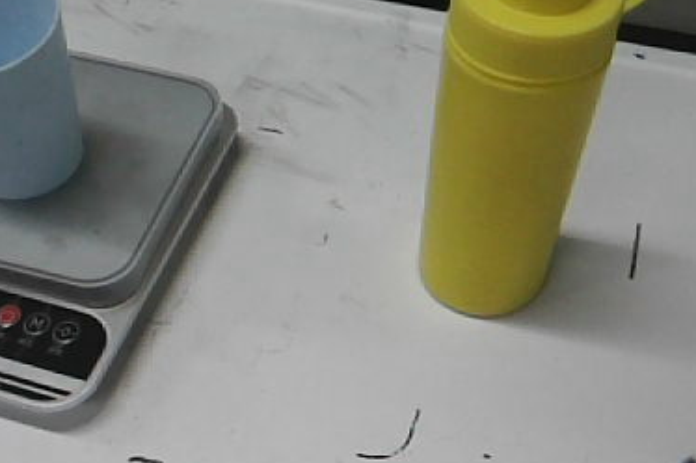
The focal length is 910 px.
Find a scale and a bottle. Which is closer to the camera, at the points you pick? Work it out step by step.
Scale: at (0, 305), depth ≈ 41.9 cm
Bottle: at (533, 17), depth ≈ 31.5 cm
Compare the depths: 31.5 < 41.9
Closer to the camera: bottle
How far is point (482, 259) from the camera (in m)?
0.41
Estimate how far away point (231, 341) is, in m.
0.44
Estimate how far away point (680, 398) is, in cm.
42.3
